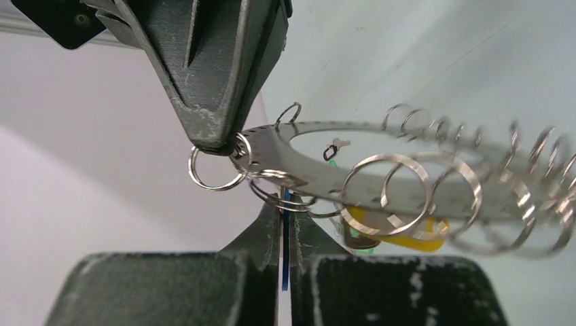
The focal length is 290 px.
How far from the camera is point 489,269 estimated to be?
1.094 ft

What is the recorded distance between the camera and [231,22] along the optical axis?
11.3 cm

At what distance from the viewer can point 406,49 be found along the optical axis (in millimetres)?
423

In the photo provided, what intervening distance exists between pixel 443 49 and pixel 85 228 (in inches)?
27.93

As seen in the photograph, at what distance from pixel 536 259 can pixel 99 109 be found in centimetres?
84.6

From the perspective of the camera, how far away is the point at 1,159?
0.581m

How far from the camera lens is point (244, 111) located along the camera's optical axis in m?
0.110

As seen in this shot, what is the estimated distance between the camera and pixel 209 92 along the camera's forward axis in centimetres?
10.4

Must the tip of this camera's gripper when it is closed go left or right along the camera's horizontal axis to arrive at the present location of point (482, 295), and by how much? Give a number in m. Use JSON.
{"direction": "right", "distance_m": 0.022}

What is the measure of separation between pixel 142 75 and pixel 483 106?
2.564 feet

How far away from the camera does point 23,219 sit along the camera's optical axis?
55.7cm

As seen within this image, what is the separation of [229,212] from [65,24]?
592 millimetres

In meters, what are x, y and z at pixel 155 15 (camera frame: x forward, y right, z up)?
(0.121, -0.056, 0.062)

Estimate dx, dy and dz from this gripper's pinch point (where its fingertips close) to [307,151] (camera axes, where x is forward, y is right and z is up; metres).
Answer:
(0.532, 0.042, 0.047)

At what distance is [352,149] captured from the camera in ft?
1.763

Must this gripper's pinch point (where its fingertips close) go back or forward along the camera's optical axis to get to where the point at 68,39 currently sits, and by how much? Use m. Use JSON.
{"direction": "forward", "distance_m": 0.029}

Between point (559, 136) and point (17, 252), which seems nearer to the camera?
point (559, 136)

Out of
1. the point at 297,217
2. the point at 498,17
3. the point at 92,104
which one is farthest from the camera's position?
the point at 92,104

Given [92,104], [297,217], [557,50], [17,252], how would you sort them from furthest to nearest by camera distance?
[92,104] → [17,252] → [557,50] → [297,217]

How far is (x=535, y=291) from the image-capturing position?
295 millimetres

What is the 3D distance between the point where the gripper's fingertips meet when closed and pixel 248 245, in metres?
0.068

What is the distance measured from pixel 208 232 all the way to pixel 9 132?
18.23 inches

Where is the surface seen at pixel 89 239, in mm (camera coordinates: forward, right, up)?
(586, -406, -154)

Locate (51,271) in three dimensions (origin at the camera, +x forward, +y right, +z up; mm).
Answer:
(543, -448, -203)

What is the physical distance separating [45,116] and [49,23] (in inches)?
24.60

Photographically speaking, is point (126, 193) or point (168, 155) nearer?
point (126, 193)

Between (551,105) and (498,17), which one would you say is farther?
(498,17)
